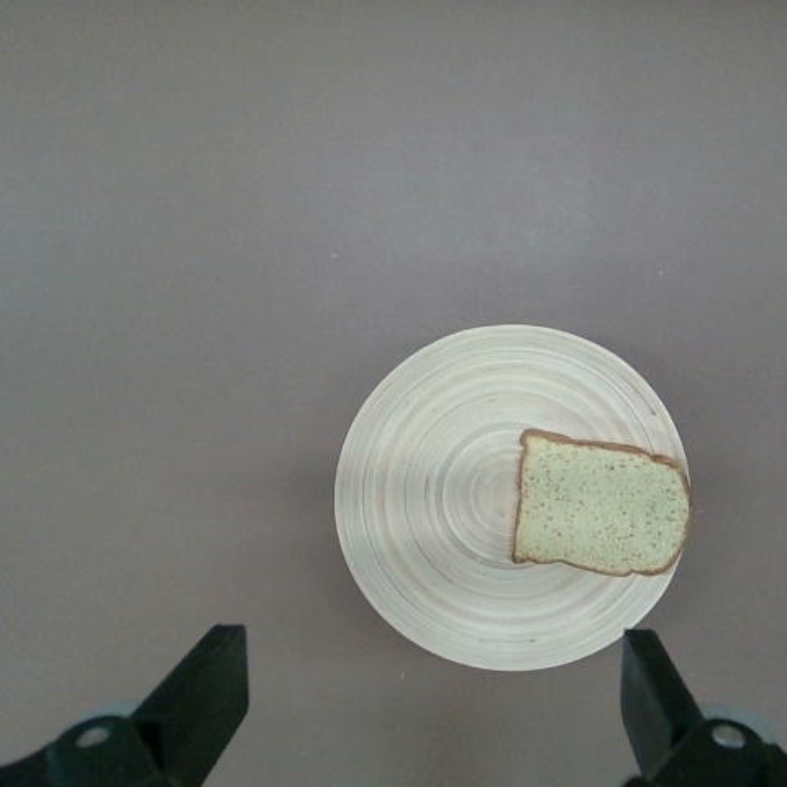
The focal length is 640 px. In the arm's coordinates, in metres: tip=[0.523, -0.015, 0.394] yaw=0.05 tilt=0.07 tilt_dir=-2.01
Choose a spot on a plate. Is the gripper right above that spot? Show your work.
Plate: pixel (440, 525)
Where the gripper would land: (480, 406)
Error right in the picture ≈ -0.036 m
Error up in the picture ≈ -0.105 m
Picture right, in the arm's axes = (cos(yaw), sin(yaw)) = (cos(0.05), sin(0.05)) = (0.999, 0.050)
Picture up, in the arm's axes = (-sin(yaw), cos(yaw)) = (-0.050, 0.999)
Move = error right × picture right + error up × picture up = -0.036 × (0.999, 0.050) + (-0.105) × (-0.050, 0.999) = (-0.031, -0.107) m
Goal = tip + move = (0.523, -0.015) + (-0.031, -0.107) = (0.492, -0.122) m
Length of the move = √((-0.031)² + (-0.107)²) = 0.111 m
Lined up (within 0.02 m)? 0.111 ≥ 0.02, so no
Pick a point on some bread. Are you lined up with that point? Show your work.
Bread: pixel (602, 504)
Where the gripper would land: (480, 406)
Error right in the picture ≈ 0.100 m
Error up in the picture ≈ -0.077 m
Picture right, in the arm's axes = (cos(yaw), sin(yaw)) = (cos(0.05), sin(0.05)) = (0.999, 0.050)
Picture up, in the arm's axes = (-sin(yaw), cos(yaw)) = (-0.050, 0.999)
Move = error right × picture right + error up × picture up = 0.100 × (0.999, 0.050) + (-0.077) × (-0.050, 0.999) = (0.104, -0.072) m
Goal = tip + move = (0.523, -0.015) + (0.104, -0.072) = (0.627, -0.087) m
Length of the move = √(0.104² + (-0.072)²) = 0.126 m
Lined up (within 0.02 m)? 0.126 ≥ 0.02, so no
